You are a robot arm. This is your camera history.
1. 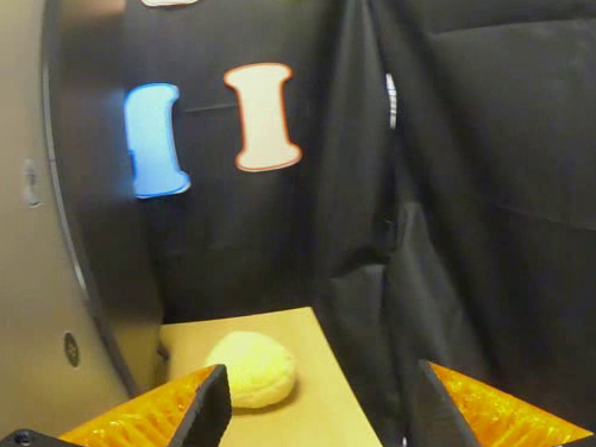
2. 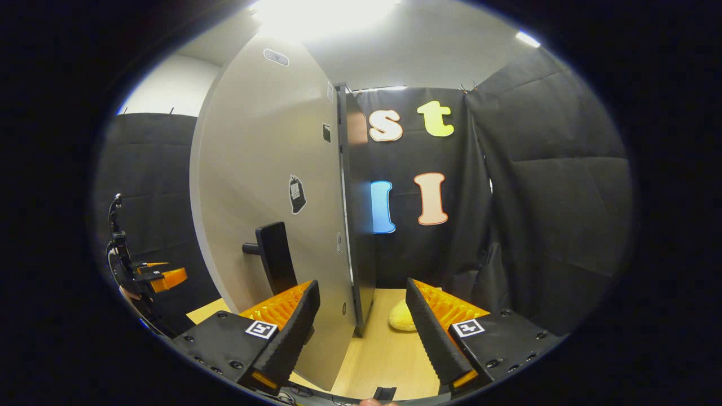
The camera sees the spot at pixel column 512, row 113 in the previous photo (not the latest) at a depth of 51 cm.
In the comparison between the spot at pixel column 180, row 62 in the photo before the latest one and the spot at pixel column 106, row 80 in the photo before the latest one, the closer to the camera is the spot at pixel column 106, row 80 in the photo before the latest one.
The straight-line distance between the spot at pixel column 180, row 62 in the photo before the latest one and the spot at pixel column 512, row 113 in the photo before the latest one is 70 cm.
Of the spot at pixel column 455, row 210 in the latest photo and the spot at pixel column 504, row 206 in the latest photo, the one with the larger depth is the spot at pixel column 455, row 210 in the latest photo.
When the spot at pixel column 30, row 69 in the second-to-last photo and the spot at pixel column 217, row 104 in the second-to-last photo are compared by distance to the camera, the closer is the spot at pixel column 30, row 69 in the second-to-last photo.
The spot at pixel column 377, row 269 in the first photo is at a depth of 91 cm.
